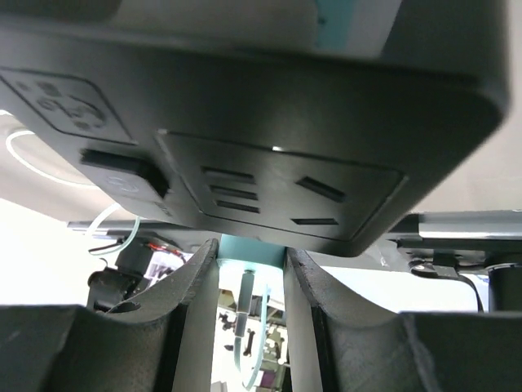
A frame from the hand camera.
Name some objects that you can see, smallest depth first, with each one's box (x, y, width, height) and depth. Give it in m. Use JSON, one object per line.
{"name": "black plastic device", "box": [0, 0, 509, 256], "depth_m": 0.036}
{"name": "white cable", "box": [6, 130, 93, 59], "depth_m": 0.301}

